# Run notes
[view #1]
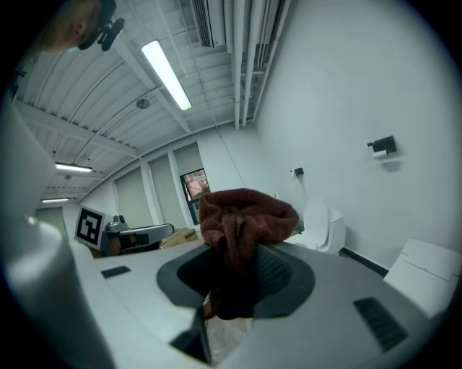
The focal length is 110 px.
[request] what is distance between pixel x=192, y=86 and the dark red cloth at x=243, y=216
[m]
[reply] 2.28 m
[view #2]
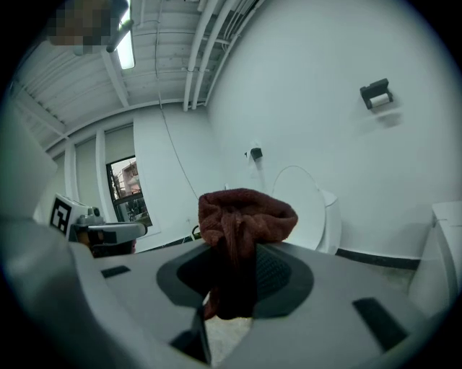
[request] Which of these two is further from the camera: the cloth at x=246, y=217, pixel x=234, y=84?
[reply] pixel x=234, y=84
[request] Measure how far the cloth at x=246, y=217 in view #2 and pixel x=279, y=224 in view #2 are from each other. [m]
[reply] 0.03 m
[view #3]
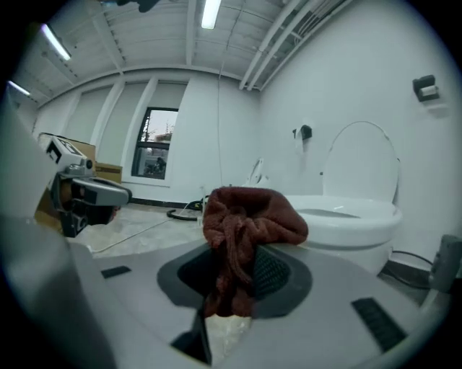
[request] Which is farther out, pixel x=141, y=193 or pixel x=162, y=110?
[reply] pixel x=162, y=110
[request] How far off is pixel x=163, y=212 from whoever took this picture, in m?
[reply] 1.29 m
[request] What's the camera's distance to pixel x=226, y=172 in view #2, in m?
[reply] 2.07 m
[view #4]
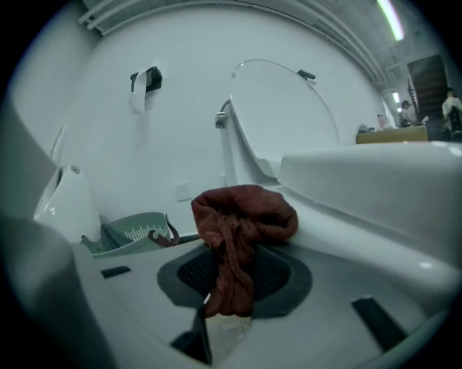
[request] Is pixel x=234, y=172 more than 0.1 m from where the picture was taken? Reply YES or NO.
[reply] YES
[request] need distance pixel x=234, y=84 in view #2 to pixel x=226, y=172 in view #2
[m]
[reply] 1.44 m
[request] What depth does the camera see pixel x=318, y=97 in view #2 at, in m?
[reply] 0.50 m
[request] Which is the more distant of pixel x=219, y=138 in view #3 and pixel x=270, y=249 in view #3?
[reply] pixel x=219, y=138 in view #3
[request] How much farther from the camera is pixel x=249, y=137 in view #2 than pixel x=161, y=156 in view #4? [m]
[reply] 0.72 m
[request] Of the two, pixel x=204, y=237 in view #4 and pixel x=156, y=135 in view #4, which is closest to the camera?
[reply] pixel x=204, y=237 in view #4
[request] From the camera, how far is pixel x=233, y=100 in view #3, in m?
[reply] 1.91 m
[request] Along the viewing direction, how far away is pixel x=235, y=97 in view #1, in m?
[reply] 1.57 m
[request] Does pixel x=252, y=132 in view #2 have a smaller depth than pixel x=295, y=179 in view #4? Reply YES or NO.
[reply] NO
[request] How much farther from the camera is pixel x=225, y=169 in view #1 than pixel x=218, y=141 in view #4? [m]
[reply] 2.04 m
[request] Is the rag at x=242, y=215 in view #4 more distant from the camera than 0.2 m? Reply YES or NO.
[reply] NO
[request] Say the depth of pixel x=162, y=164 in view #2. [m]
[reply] 1.75 m
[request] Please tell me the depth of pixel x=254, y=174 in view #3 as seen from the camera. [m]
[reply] 1.30 m
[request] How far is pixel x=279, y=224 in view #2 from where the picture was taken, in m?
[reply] 0.09 m
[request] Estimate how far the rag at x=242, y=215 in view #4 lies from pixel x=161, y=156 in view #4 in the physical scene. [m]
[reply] 0.62 m
